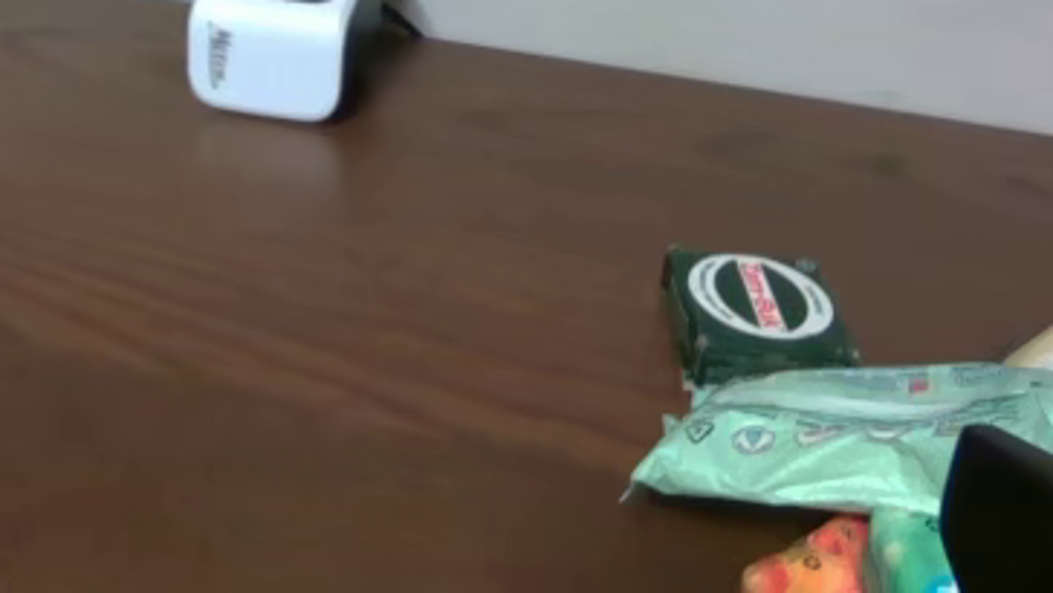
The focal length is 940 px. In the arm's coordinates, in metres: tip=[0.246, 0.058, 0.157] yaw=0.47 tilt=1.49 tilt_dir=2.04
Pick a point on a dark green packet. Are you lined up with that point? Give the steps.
Dark green packet: at (756, 325)
Spot straight below the gripper: below the picture
Gap right in the picture ≈ 0.123 m
Gap up in the picture ≈ 0.218 m
Picture right, in the arm's axes = (cos(yaw), sin(yaw)) = (cos(0.47), sin(0.47)) = (0.892, 0.453)
Picture up, in the arm's axes = (-sin(yaw), cos(yaw)) = (-0.453, 0.892)
Move = gap right * picture right + gap up * picture up = 0.123 * (0.892, 0.453) + 0.218 * (-0.453, 0.892) = (0.011, 0.250) m
Target = tip + move = (0.246, 0.058) + (0.011, 0.250) = (0.257, 0.308) m
Length of the move = sqrt(0.011^2 + 0.250^2) = 0.250 m
Lined up (within 0.02 m)? 0.250 >= 0.02, so no
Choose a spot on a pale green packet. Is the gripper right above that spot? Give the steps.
Pale green packet: at (820, 438)
Spot straight below the gripper: below the picture
Gap right in the picture ≈ 0.117 m
Gap up in the picture ≈ 0.141 m
Picture right, in the arm's axes = (cos(yaw), sin(yaw)) = (cos(0.47), sin(0.47)) = (0.892, 0.453)
Picture up, in the arm's axes = (-sin(yaw), cos(yaw)) = (-0.453, 0.892)
Move = gap right * picture right + gap up * picture up = 0.117 * (0.892, 0.453) + 0.141 * (-0.453, 0.892) = (0.040, 0.179) m
Target = tip + move = (0.246, 0.058) + (0.040, 0.179) = (0.286, 0.237) m
Length of the move = sqrt(0.040^2 + 0.179^2) = 0.183 m
Lined up (within 0.02 m)? 0.183 >= 0.02, so no
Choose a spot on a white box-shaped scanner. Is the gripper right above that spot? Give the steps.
White box-shaped scanner: at (287, 4)
Spot straight below the gripper: below the picture
Gap right in the picture ≈ -0.081 m
Gap up in the picture ≈ 0.412 m
Picture right, in the arm's axes = (cos(yaw), sin(yaw)) = (cos(0.47), sin(0.47)) = (0.892, 0.453)
Picture up, in the arm's axes = (-sin(yaw), cos(yaw)) = (-0.453, 0.892)
Move = gap right * picture right + gap up * picture up = -0.081 * (0.892, 0.453) + 0.412 * (-0.453, 0.892) = (-0.259, 0.331) m
Target = tip + move = (0.246, 0.058) + (-0.259, 0.331) = (-0.013, 0.389) m
Length of the move = sqrt((-0.259)^2 + 0.331^2) = 0.420 m
Lined up (within 0.02 m)? 0.420 >= 0.02, so no
